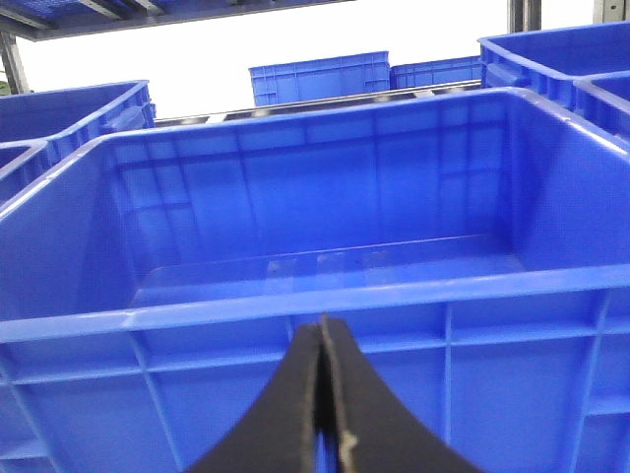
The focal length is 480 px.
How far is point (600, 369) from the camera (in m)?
0.224
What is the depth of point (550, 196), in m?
0.408
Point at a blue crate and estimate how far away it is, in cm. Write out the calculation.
Position in the image: (359, 73)
Edges: (253, 87), (389, 70)
Span in pixels = sqrt((389 - 253)^2 + (87 - 70)^2) = 137 px
Real span ≈ 42.7 cm
Depth = focal length * real span / span in pixels = 480 * 42.7 / 137 = 149.6 cm
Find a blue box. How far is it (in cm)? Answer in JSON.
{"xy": [458, 69], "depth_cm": 185.7}
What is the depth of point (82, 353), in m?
0.222
